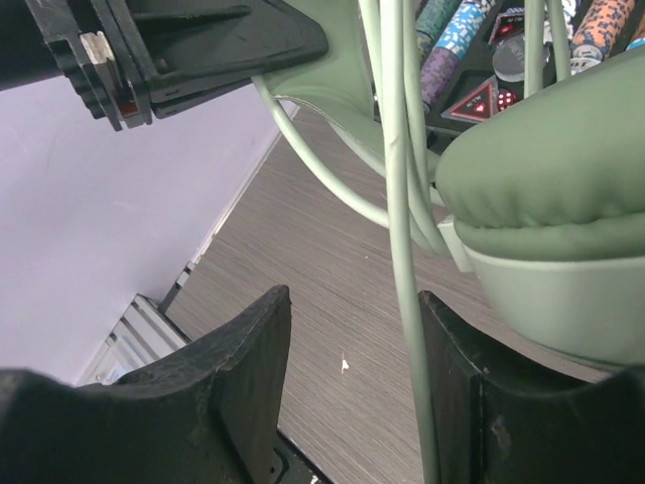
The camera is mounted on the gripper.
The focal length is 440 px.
Q1. Point column 171, row 34: less than 300 mm from camera? Answer in JSON.
A1. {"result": true}

Q2. Which of these two is further from the camera: point column 18, row 462, point column 189, row 364? Answer in JSON.
A2. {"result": "point column 189, row 364"}

Q3. Estimate the distance that separates point column 353, row 310 and point column 188, row 133. In millimetres, please. Roughly is fine. Answer in JSON.
A3. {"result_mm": 400}

Q4. Would you say point column 126, row 354 or point column 353, row 310 is farther from the camera? Answer in JSON.
A4. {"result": "point column 126, row 354"}

Q5. Work out how far point column 188, row 133 is from the camera's viewpoint. In millimetres, please. Roughly is fine. Answer in JSON.
A5. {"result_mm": 700}

Q6. What's the z-distance of point column 588, row 44 from the camera (millimetres)? Roughly is fine. Answer in JSON.
A6. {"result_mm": 403}

Q7. how far is point column 126, row 354 from point column 588, row 44 in real life
In millimetres, please. Roughly is fine. Answer in JSON.
A7. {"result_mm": 723}

Q8. how far away is point column 171, row 34 from point column 18, row 462
In millimetres, please. Roughly is fine. Answer in JSON.
A8. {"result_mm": 165}

